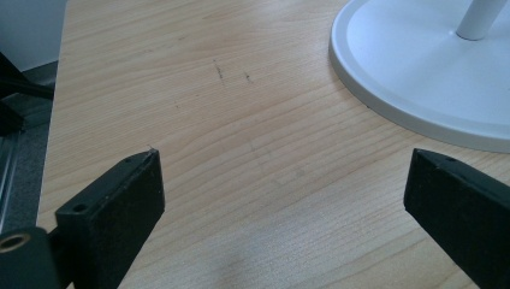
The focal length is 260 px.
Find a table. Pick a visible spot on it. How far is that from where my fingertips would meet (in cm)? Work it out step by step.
Where the fingertips would meet: at (278, 159), depth ~ 11.2 cm
Table: at (199, 121), depth ~ 19.8 cm
Ahead = object depth - fingertip depth = 19.8 - 11.2 = 8.6 cm
Right of the fingertips ~ -5.2 cm
Down from the fingertips ~ -2.4 cm
Distance = sqrt(ahead**2 + right**2 + down**2) = sqrt(8.6**2 + (-5.2)**2 + (-2.4)**2) = 10.3 cm
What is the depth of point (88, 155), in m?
0.191
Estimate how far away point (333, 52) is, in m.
0.210
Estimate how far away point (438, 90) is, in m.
0.172
